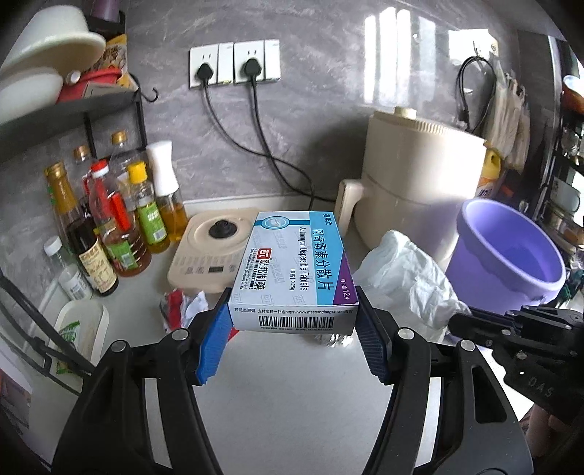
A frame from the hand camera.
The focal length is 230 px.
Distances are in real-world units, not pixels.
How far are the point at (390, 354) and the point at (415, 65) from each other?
Approx. 0.575 m
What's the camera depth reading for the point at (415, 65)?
Approx. 0.346 m
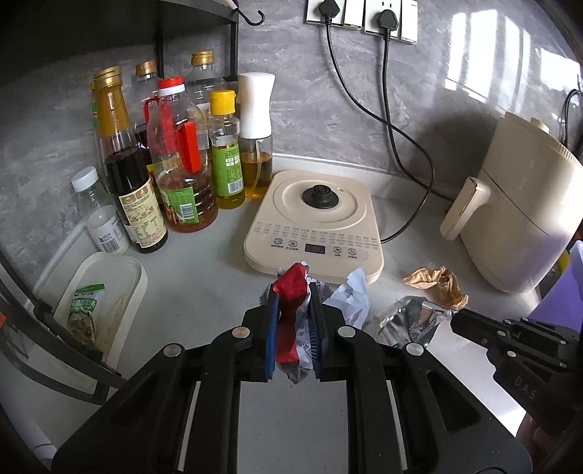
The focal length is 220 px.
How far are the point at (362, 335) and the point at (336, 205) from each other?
Approx. 0.271 m
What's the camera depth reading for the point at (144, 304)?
Approx. 0.216 m
